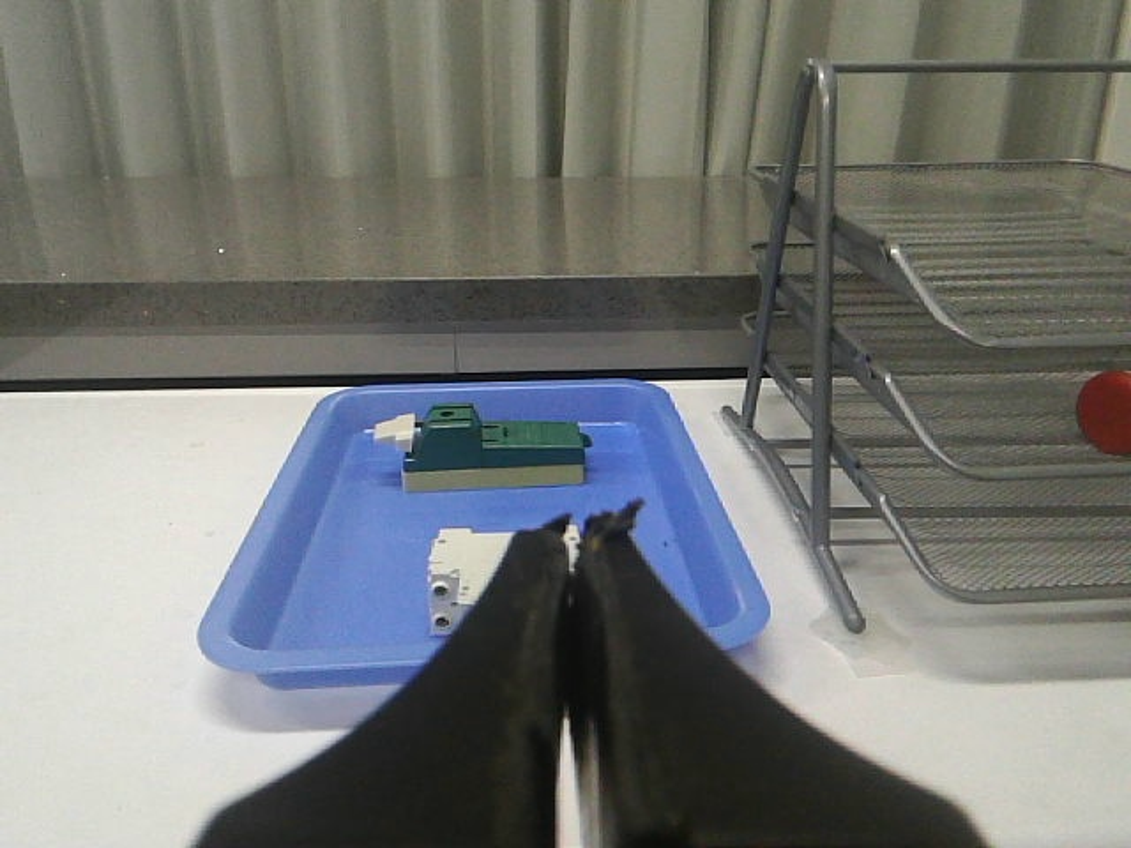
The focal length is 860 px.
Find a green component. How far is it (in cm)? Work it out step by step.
Position in the image: (453, 440)
Endpoints: (414, 439), (580, 431)
Apparent size = sqrt((580 - 414)^2 + (439 - 431)^2) = 166 px
Actual size: about 11.2 cm
Distance = focal length * actual size / apparent size = 860 * 11.2 / 166 = 58.0 cm
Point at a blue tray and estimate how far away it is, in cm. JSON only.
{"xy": [320, 605], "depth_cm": 45.5}
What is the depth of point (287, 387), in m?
0.75
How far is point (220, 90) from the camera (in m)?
1.22
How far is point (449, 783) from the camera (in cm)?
6.4
